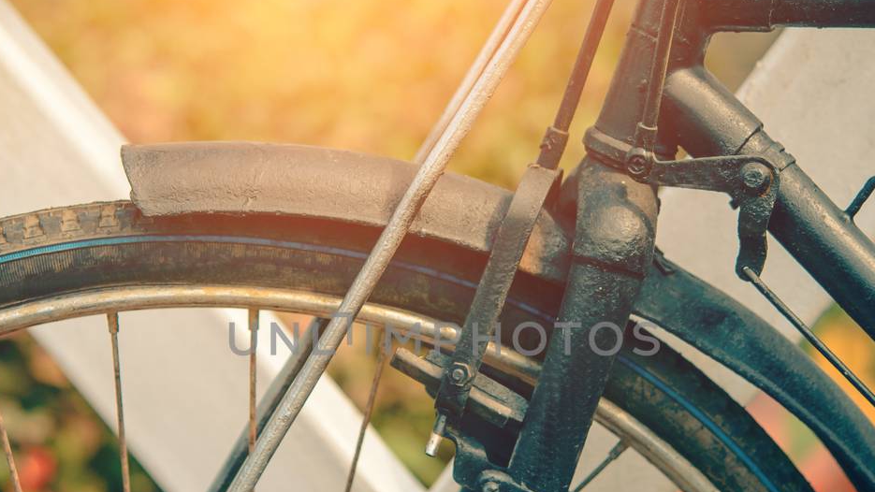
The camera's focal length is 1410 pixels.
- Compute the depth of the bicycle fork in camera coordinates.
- Approx. 65.7 cm
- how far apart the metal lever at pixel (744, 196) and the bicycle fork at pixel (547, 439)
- Approx. 14.3 cm
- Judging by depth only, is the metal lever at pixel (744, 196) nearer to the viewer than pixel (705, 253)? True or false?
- True
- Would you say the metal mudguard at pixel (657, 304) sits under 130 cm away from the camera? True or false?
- True
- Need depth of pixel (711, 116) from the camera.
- Approx. 64.8 cm
